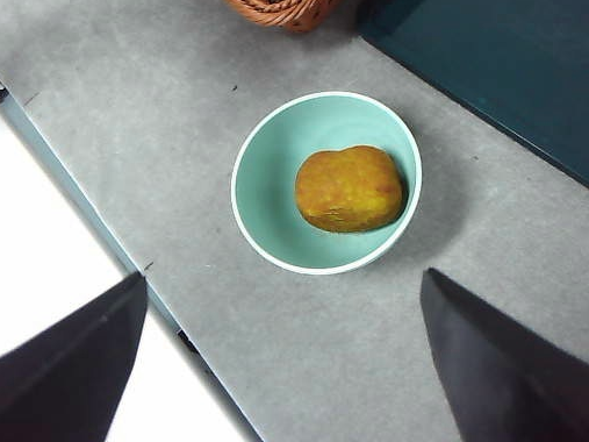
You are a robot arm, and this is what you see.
Which side of the frame should the teal bowl near (314,122) be slid toward to align with the gripper?
Answer:
left
Is the tray near (512,8) located left of the jaws in this frame?
Answer:
Nope
To put the teal bowl near (314,122) at the tray near (512,8), which way in the frame must it move? Answer with up or down.
Answer:
up
